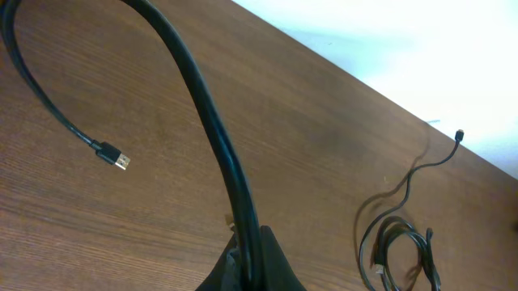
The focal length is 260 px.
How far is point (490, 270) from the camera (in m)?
0.604
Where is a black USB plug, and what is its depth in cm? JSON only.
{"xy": [108, 153], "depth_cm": 31.2}
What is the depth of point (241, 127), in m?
0.404
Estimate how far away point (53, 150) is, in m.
0.288
